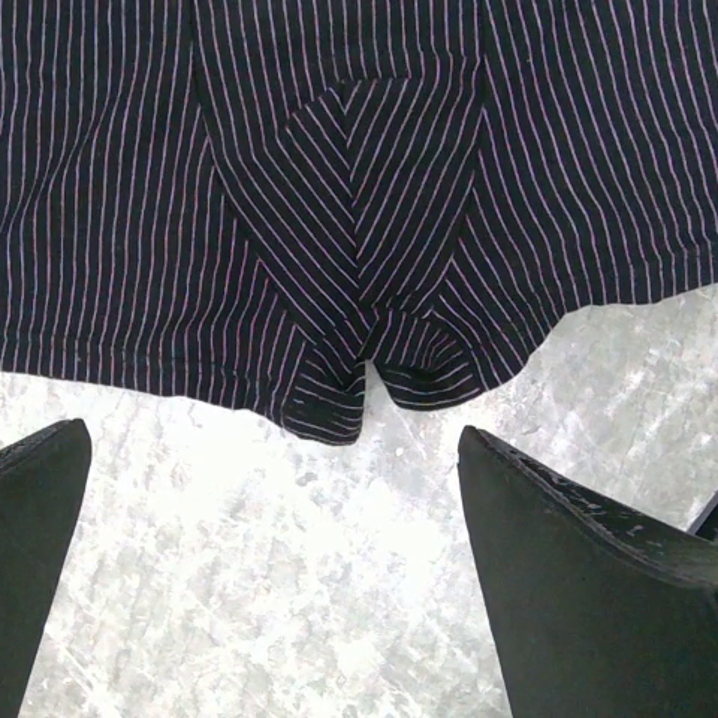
**Question:** Can you tell me the distance from the gripper's fingers to the underwear at <217, 198>? Round it.
**Answer:** approximately 12 cm

